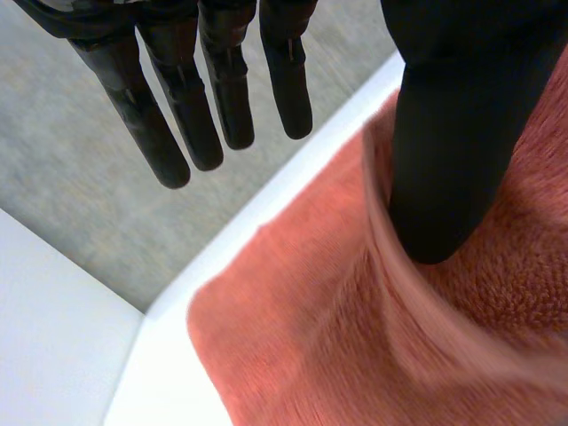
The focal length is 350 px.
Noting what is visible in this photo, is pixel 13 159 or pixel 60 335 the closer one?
pixel 60 335

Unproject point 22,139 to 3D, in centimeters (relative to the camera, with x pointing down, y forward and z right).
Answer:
(-12.3, 55.6, -42.2)

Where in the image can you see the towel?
(336, 354)

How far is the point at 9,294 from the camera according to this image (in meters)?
0.454

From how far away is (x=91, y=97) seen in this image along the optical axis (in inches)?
22.17

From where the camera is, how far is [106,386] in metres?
0.438

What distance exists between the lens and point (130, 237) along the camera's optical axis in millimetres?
623

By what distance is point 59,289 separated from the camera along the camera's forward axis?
1.729 ft

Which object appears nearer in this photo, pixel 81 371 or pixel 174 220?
pixel 81 371

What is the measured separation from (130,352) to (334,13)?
2.154 feet

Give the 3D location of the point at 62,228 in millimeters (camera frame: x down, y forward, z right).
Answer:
(22, 597, -384)

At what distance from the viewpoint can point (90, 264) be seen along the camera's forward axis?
24.35 inches

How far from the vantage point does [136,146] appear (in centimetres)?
59.3

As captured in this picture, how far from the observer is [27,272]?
50.9 cm

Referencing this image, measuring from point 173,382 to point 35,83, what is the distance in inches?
20.42

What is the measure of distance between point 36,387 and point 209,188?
0.373 metres

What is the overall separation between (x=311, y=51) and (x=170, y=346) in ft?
1.728
